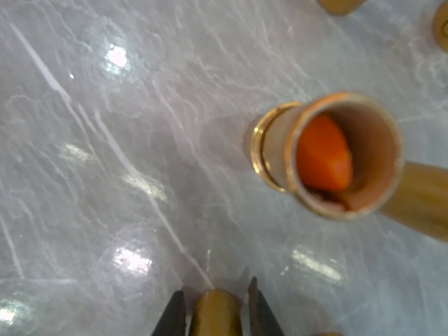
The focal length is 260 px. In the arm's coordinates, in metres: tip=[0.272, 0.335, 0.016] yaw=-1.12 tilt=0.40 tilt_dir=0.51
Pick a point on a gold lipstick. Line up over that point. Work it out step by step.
Gold lipstick: at (214, 330)
Spot straight below the gripper: (220, 304)
Offset right in the picture ≈ -0.001 m
Offset up in the picture ≈ 0.004 m
Picture right, in the arm's axes = (cos(yaw), sin(yaw)) = (cos(-1.12), sin(-1.12)) = (0.436, -0.900)
Picture up, in the arm's axes = (-sin(yaw), cos(yaw)) = (0.900, 0.436)
Move = offset right × picture right + offset up × picture up = -0.001 × (0.436, -0.900) + 0.004 × (0.900, 0.436) = (0.003, 0.003) m
Goal = tip + move = (0.272, 0.335) + (0.003, 0.003) = (0.275, 0.338) m
Distance to move = √(0.003² + 0.003²) = 0.004 m
Lined up to begin with (within 0.02 m)? 0.004 < 0.02, so yes
